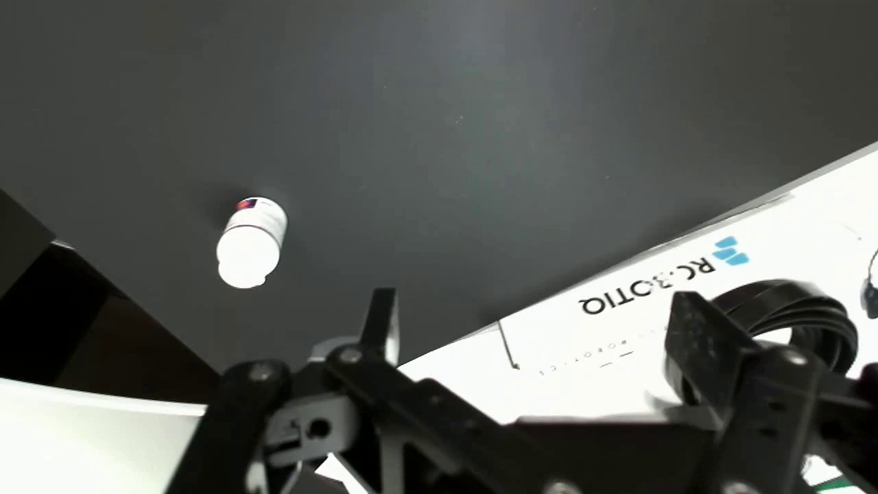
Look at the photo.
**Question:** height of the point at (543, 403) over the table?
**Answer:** It's 9.8 centimeters up.

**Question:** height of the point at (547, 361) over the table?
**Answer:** Its height is 8.4 centimeters.

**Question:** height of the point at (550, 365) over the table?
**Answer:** It's 8.8 centimeters up.

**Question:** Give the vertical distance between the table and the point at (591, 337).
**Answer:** It's 7.8 centimeters up.

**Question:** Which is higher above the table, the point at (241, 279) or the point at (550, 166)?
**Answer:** It's the point at (241, 279).

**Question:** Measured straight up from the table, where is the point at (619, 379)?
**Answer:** It's 9.6 centimeters up.

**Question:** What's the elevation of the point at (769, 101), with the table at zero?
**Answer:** Its height is 0.0 centimeters.

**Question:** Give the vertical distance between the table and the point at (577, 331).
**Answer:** Its height is 6.4 centimeters.

